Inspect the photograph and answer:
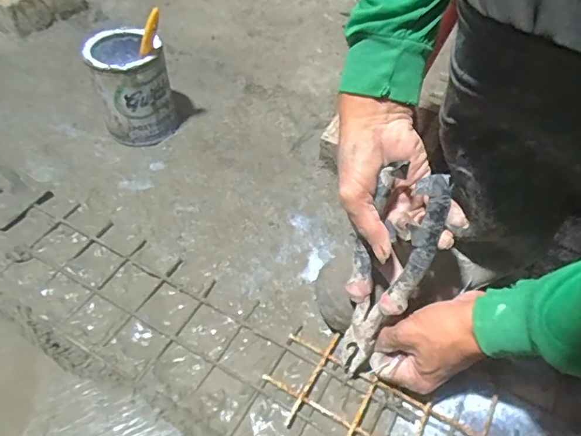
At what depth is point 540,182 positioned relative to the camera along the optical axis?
399 millimetres

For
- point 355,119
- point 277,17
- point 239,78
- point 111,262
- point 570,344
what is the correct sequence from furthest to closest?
point 277,17
point 239,78
point 111,262
point 355,119
point 570,344

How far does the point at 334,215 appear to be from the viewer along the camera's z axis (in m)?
0.625

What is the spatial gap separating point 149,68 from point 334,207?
0.304 metres

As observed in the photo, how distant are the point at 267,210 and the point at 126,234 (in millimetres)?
181

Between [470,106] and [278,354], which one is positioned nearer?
[470,106]

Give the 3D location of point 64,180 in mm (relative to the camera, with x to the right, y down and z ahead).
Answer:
(-308, -52, 648)

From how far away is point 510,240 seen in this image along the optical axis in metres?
0.436

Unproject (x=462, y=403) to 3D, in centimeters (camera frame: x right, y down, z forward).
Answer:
(17.3, 18.6, 46.6)

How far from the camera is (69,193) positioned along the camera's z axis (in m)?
0.630

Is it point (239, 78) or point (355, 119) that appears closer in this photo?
point (355, 119)

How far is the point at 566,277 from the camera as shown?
335 millimetres

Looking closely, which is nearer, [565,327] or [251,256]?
[565,327]

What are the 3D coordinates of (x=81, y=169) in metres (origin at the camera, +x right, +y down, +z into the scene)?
(-0.293, -0.069, 0.667)

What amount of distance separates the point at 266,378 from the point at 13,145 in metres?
0.500

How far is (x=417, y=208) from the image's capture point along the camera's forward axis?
430 millimetres

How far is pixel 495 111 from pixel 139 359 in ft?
1.328

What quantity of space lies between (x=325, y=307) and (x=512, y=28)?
31.3 cm

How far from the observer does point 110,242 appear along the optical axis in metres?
0.580

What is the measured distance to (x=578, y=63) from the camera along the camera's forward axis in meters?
0.254

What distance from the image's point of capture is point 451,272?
0.474 metres

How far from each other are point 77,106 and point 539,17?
689mm

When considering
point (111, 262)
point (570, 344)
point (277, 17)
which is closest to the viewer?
point (570, 344)
